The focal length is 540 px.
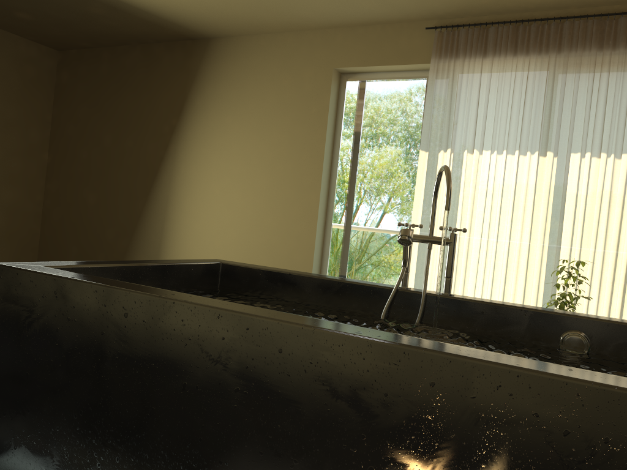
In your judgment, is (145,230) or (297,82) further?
(145,230)

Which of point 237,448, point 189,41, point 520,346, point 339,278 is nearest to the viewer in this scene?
point 237,448

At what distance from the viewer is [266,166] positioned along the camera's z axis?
4.94 metres

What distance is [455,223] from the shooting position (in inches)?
161

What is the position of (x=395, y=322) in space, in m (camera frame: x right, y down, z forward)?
(0.29, 0.34, 1.92)

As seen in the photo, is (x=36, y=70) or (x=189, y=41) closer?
(x=189, y=41)

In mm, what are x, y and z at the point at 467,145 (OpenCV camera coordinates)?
(1162, -614, 4095)

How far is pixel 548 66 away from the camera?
12.6 ft

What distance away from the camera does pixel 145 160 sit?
221 inches

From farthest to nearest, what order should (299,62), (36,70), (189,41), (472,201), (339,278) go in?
(36,70) > (189,41) > (299,62) > (472,201) > (339,278)

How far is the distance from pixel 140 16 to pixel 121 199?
188cm

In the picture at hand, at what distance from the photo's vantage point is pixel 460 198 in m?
4.10

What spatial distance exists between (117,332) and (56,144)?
5.63 meters

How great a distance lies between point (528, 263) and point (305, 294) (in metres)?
2.26

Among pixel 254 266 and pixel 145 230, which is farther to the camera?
pixel 145 230

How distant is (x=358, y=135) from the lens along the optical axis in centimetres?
472

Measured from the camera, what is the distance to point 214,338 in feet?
3.96

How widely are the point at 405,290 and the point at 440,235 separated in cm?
224

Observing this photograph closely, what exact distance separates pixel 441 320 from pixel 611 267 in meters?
2.28

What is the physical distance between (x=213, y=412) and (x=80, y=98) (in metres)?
5.75

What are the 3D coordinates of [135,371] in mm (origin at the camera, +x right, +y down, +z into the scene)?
(-430, 350, 1308)

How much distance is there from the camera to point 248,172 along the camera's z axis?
16.5ft

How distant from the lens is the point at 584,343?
1.73 meters
